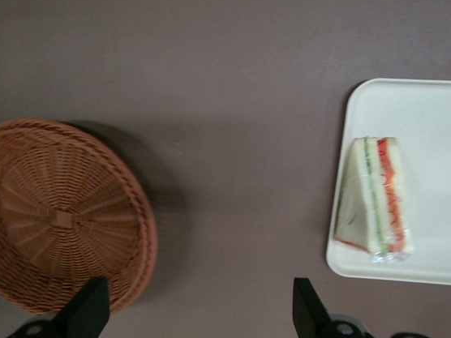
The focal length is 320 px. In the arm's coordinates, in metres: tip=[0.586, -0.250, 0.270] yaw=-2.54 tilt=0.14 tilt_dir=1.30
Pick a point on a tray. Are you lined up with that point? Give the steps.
Tray: at (444, 135)
Spot straight below the gripper: (238, 168)
Error right in the picture ≈ 0.253 m
Error up in the picture ≈ 0.045 m
Picture right, in the arm's axes = (cos(yaw), sin(yaw)) = (cos(-2.54), sin(-2.54)) = (-0.824, -0.566)
Picture up, in the arm's axes = (-sin(yaw), cos(yaw)) = (0.566, -0.824)
Move = error right * picture right + error up * picture up = 0.253 * (-0.824, -0.566) + 0.045 * (0.566, -0.824) = (-0.183, -0.180) m
New position = tip + move = (0.586, -0.250) + (-0.183, -0.180) = (0.403, -0.430) m
Length of the move = sqrt((-0.183)^2 + (-0.180)^2) = 0.257 m
Lined up (within 0.02 m)? 0.257 >= 0.02, so no
